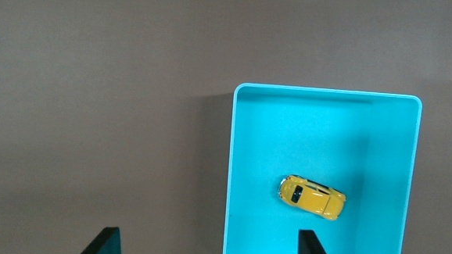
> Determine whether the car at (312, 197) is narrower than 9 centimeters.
Yep
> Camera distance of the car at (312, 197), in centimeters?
46.5 centimeters
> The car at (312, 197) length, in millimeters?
102 millimeters
